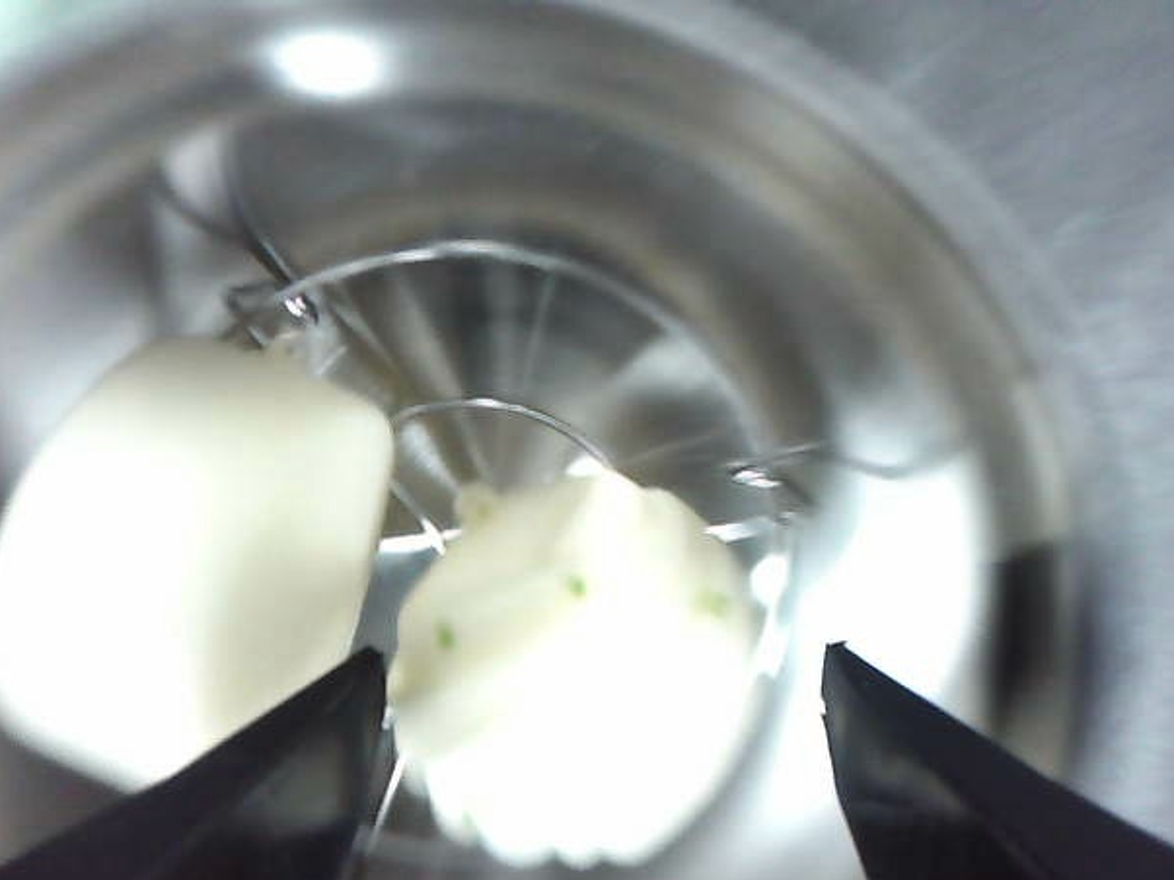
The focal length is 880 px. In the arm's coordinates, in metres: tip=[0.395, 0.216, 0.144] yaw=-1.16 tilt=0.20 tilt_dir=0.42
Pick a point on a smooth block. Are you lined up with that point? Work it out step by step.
Smooth block: pixel (180, 546)
Where the gripper would land: (607, 638)
Error right in the picture ≈ -0.052 m
Error up in the picture ≈ 0.021 m
Picture right, in the arm's axes = (cos(yaw), sin(yaw)) = (cos(-1.16), sin(-1.16)) = (0.399, -0.917)
Picture up, in the arm's axes = (-sin(yaw), cos(yaw)) = (0.917, 0.399)
Move = error right × picture right + error up × picture up = -0.052 × (0.399, -0.917) + 0.021 × (0.917, 0.399) = (-0.001, 0.056) m
Target = tip + move = (0.395, 0.216) + (-0.001, 0.056) = (0.394, 0.272) m
Distance to move = √((-0.001)² + 0.056²) = 0.056 m
Lined up (within 0.02 m)? 0.056 ≥ 0.02, so no
